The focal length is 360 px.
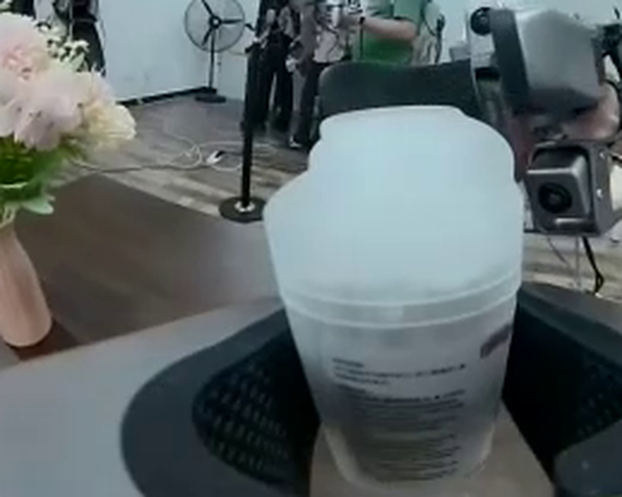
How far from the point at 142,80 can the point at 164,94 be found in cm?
36.9

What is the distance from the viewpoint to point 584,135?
0.139 m

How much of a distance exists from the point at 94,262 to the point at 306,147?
2.671 metres

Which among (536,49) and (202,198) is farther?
(202,198)

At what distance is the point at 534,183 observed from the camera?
0.154m

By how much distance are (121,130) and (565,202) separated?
311 millimetres

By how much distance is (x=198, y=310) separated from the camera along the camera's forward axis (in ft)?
1.400

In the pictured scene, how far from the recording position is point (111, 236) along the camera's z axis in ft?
1.729

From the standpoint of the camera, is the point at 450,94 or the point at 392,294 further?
the point at 450,94

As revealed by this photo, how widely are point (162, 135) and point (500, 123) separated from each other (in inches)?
129.81

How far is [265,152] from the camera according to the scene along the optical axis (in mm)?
2872

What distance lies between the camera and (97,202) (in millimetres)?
596

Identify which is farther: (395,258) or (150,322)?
(150,322)

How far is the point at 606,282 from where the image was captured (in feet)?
4.971

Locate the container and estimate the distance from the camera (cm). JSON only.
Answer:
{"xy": [399, 282], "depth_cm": 6.3}

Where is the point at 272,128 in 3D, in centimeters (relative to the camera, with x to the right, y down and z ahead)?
(-39.5, -110.5, 337.3)

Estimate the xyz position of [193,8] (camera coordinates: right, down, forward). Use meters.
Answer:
(-1.559, -2.683, 3.711)

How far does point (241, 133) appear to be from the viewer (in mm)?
3274
